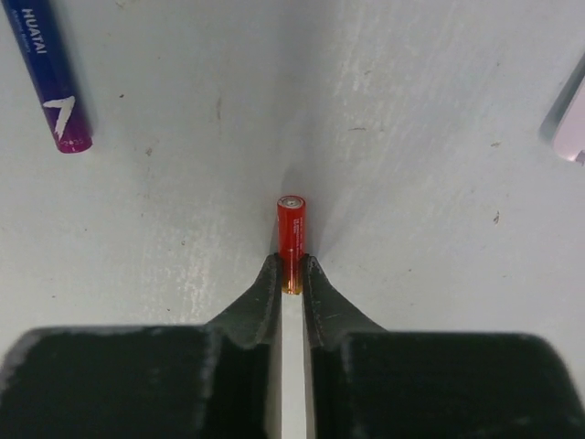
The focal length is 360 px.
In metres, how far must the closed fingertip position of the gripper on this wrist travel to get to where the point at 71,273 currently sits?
0.095

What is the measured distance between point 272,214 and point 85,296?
9.6cm

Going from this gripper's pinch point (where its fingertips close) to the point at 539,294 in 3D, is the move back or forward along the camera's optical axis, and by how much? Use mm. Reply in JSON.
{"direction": "forward", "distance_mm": 19}

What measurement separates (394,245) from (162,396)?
0.128m

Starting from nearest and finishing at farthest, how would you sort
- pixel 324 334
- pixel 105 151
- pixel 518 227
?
pixel 324 334, pixel 105 151, pixel 518 227

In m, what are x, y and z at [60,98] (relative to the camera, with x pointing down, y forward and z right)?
(-0.035, 0.101, -0.068)

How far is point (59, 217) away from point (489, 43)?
15.8 centimetres

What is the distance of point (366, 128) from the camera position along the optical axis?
0.118 meters

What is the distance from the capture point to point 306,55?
105mm

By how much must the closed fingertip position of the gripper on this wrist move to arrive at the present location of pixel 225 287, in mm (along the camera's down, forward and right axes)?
(12, 9, -30)

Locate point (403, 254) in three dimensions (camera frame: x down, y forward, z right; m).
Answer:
(0.014, 0.151, 0.045)

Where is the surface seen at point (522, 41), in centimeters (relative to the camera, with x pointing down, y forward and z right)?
(-5.3, 10.4, 6.6)

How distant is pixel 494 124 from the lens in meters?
0.119

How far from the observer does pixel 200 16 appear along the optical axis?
9.8cm

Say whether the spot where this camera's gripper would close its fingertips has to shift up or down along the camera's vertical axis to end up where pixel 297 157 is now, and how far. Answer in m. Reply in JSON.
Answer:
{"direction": "up", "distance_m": 0.039}

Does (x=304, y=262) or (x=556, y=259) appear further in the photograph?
(x=556, y=259)

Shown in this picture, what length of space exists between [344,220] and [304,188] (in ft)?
0.070

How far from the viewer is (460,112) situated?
0.380ft

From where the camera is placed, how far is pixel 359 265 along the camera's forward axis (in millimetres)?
154

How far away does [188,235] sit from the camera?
0.464 ft

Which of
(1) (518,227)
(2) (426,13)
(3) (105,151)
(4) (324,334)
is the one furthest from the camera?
(1) (518,227)

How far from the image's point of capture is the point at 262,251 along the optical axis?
0.484ft

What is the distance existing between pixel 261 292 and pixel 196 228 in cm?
5.2

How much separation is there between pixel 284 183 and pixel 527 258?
0.112 metres

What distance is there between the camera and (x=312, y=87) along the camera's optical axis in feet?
0.361

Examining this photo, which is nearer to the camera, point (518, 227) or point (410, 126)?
point (410, 126)

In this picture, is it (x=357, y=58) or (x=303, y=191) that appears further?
(x=303, y=191)
